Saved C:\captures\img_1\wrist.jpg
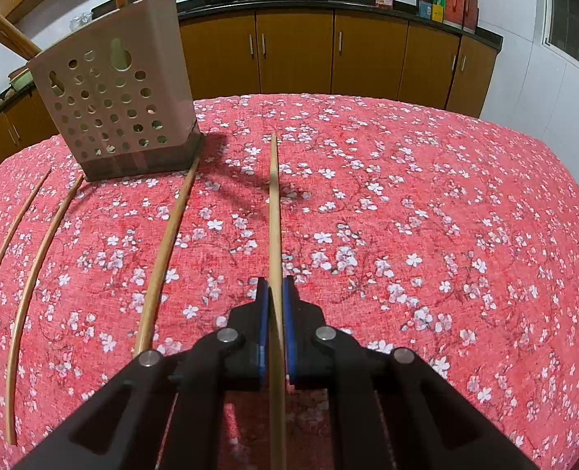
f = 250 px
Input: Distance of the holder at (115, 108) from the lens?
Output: 14.2cm
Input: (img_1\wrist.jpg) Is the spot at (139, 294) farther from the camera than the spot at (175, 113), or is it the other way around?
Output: the spot at (175, 113)
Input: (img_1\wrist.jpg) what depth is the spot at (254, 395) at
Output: 10.0cm
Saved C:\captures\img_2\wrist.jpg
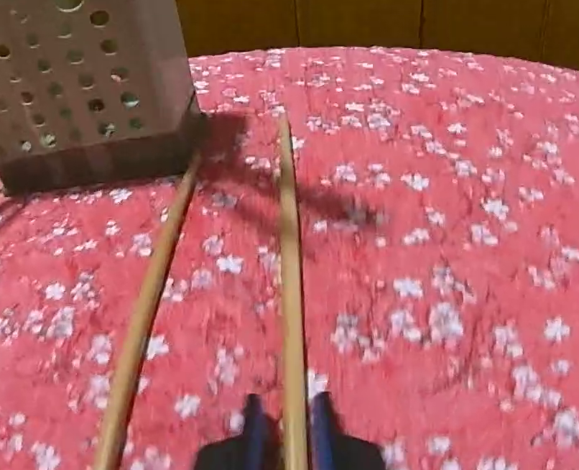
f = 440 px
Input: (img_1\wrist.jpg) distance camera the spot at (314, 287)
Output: 13.5cm
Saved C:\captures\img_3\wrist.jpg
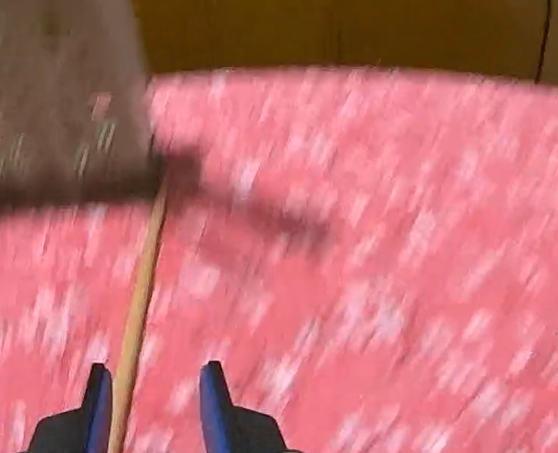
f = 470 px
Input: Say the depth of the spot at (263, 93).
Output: 35.6cm
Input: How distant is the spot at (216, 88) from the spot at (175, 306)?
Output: 21.6cm
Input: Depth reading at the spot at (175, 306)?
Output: 20.5cm
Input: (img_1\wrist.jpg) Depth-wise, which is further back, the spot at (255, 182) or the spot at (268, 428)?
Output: the spot at (255, 182)
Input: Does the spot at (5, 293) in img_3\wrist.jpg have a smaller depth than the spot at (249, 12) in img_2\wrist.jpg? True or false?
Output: true
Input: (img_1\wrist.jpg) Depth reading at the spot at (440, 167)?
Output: 20.8cm
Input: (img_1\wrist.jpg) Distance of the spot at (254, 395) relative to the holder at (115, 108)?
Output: 21.2cm
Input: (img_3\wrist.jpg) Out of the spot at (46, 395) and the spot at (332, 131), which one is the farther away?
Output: the spot at (332, 131)
